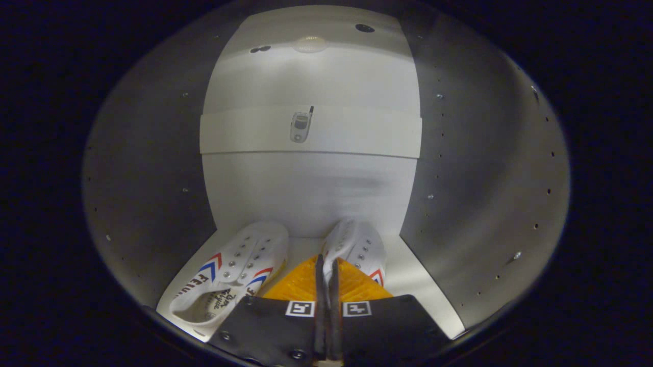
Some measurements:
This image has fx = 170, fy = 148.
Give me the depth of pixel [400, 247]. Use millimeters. Looks like 244 mm.
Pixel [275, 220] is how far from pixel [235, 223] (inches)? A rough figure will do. Roughly 3 in.
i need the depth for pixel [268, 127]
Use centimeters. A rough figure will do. It's about 20 cm away.
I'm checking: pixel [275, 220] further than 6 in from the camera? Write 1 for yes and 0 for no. 1
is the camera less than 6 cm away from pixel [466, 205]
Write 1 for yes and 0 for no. 0
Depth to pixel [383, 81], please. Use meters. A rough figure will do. The depth is 0.19 m.
